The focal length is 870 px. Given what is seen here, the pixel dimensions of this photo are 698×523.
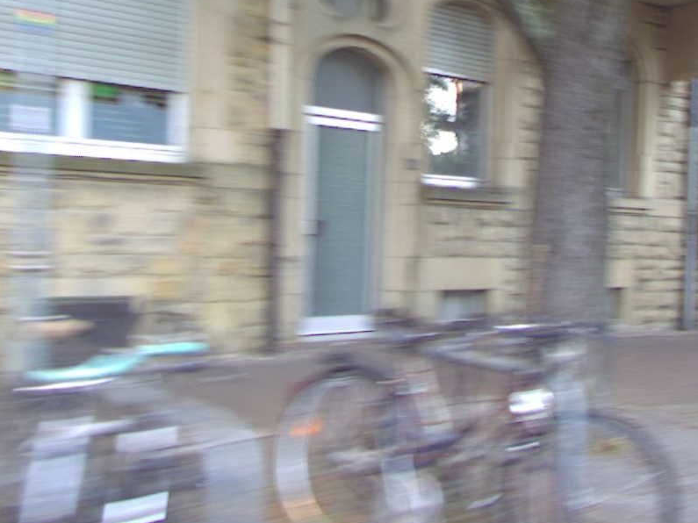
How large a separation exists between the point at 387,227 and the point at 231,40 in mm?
2668

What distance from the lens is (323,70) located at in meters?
8.75

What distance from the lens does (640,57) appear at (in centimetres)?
1121

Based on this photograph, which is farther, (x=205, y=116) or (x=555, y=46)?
(x=205, y=116)

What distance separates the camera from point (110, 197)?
7.05 meters

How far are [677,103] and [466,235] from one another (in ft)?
12.9

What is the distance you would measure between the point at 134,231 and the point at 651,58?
7.27m

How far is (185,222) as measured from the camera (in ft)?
24.6

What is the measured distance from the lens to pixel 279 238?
798 cm

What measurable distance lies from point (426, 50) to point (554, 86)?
12.6ft

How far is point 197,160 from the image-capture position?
7.47 m

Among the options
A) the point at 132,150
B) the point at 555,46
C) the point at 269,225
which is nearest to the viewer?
the point at 555,46

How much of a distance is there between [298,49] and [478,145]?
3075 mm

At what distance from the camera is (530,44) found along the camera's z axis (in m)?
5.73

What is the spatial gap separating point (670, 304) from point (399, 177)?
4.53 m

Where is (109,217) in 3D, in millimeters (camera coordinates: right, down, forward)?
(-1958, -352, 7047)

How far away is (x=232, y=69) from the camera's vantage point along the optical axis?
7.76 m

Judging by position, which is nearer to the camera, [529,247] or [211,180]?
[529,247]

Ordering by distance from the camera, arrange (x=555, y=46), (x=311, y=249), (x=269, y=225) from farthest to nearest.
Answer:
(x=311, y=249)
(x=269, y=225)
(x=555, y=46)

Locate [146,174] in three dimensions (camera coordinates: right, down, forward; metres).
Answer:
(-1.70, -0.70, 7.24)

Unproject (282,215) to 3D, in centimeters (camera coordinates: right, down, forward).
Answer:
(-63, -42, 816)

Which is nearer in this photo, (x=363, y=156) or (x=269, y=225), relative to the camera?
(x=269, y=225)

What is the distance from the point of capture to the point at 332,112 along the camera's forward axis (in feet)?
29.0
